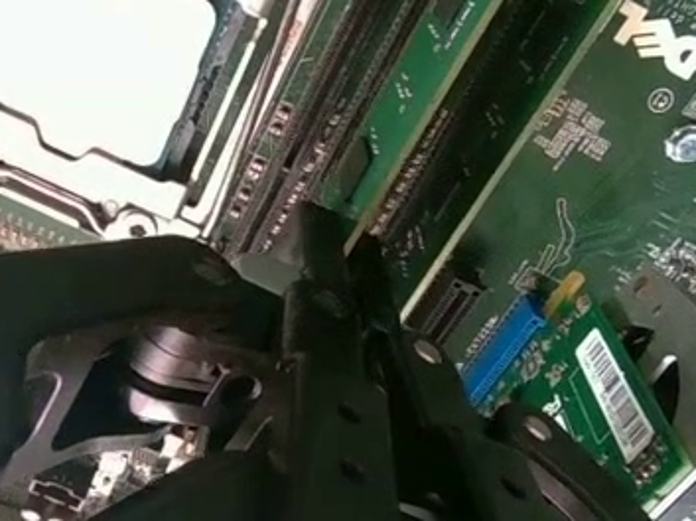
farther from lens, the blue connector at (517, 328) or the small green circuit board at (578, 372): The blue connector.
